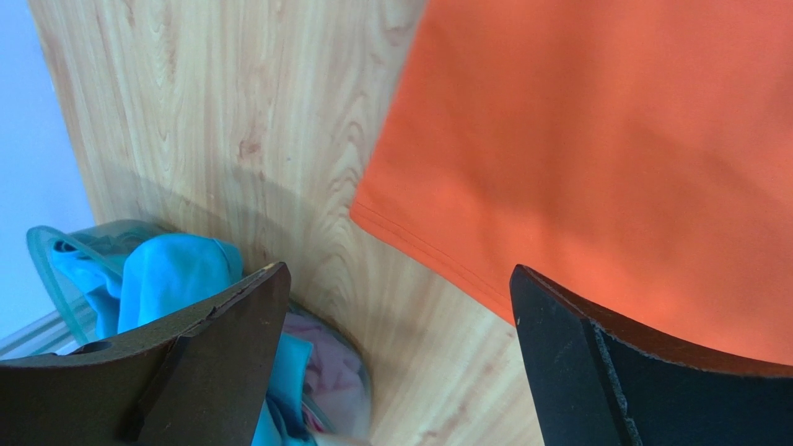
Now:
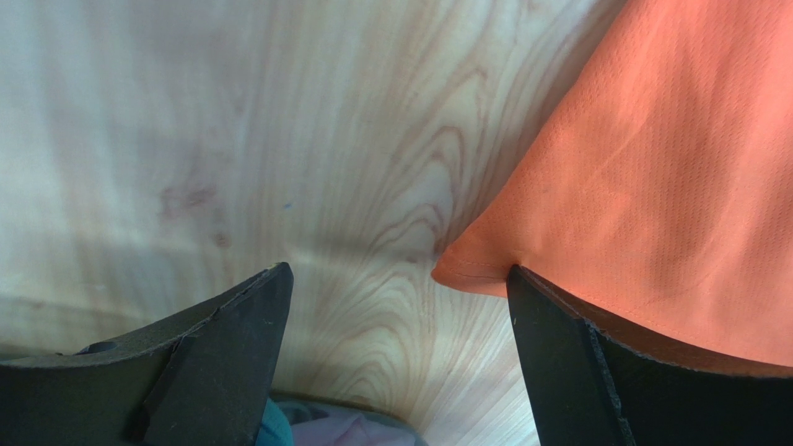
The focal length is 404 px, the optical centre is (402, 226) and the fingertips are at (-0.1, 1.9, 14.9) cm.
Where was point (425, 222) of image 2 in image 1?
[350, 180]
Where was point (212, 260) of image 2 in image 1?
[257, 188]
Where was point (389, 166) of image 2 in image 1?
[330, 142]
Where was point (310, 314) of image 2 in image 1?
[301, 236]
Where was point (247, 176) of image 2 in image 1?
[272, 139]
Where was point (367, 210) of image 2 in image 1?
[323, 168]
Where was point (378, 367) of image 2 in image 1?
[339, 292]
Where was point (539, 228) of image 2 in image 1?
[400, 191]
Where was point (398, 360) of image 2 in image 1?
[349, 288]
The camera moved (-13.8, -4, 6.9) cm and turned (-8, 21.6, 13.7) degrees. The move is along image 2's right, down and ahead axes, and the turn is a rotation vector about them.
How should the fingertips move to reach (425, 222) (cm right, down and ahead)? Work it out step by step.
Match in image 1: (350, 180)
Lens distortion: small
Without the rotation = (350, 180) rotated by (8, -21.6, -13.7) degrees = (157, 147)
Parallax in x = 157 − 425 = -268 px
Pixels from centre = 157 − 402 = -245 px
Depth = (focal length × move right − pixels from centre × move ahead) ÷ parallax = (404 × (-13.8) − (-245) × 6.9) ÷ (-268) = (-5575.2 − (-1690.5)) ÷ (-268) = -3884.7 ÷ (-268) = 14.5 cm
Right of the camera = (x − centre x) × depth ÷ focal length = (425 − 402) × 14.5 ÷ 404 = 0.8 cm
Down from the camera = (y − centre y) × depth ÷ focal length = (222 − 226) × 14.5 ÷ 404 = -0.1 cm
From the fingertips = (right, down, depth) − fingertips = (0.8, -0.1, 14.5) − (-0.1, 1.9, 14.9) = (0.9, -2.0, -0.4) cm
Between the fingers? maybe
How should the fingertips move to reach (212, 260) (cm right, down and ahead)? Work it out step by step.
Match in image 1: (257, 188)
Lens distortion: small
Without the rotation = (257, 188) rotated by (8, -21.6, -13.7) degrees = (27, 180)
Parallax in x = 27 − 212 = -185 px
Pixels from centre = 27 − 402 = -375 px
Depth = (focal length × move right − pixels from centre × move ahead) ÷ parallax = (404 × (-13.8) − (-375) × 6.9) ÷ (-185) = (-5575.2 − (-2587.5)) ÷ (-185) = -2987.7 ÷ (-185) = 16.1 cm
Right of the camera = (x − centre x) × depth ÷ focal length = (212 − 402) × 16.1 ÷ 404 = -7.6 cm
Down from the camera = (y − centre y) × depth ÷ focal length = (260 − 226) × 16.1 ÷ 404 = 1.4 cm
From the fingertips = (right, down, depth) − fingertips = (-7.6, 1.4, 16.1) − (-0.1, 1.9, 14.9) = (-7.5, -0.5, 1.2) cm
Between the fingers? no
